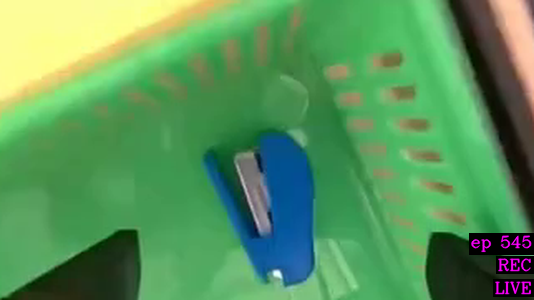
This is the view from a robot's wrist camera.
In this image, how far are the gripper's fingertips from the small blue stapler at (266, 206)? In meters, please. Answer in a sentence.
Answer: That's about 0.031 m.
